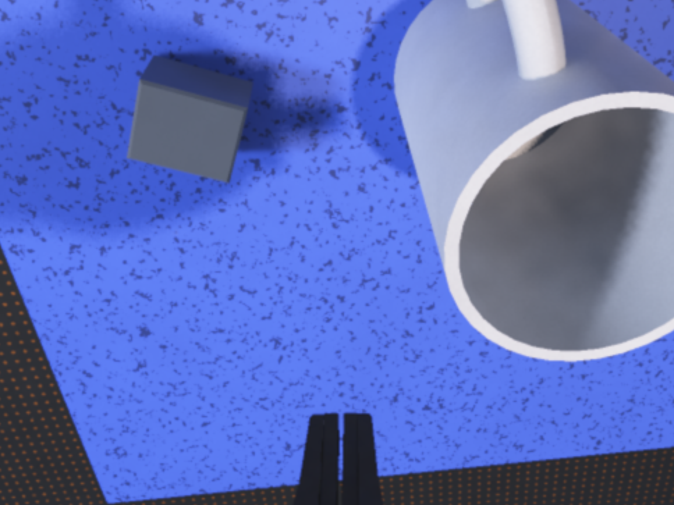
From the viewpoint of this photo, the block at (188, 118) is 218mm away.
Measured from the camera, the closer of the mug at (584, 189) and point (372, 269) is the mug at (584, 189).
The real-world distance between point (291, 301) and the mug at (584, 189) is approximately 126mm.
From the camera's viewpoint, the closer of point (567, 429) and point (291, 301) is point (291, 301).
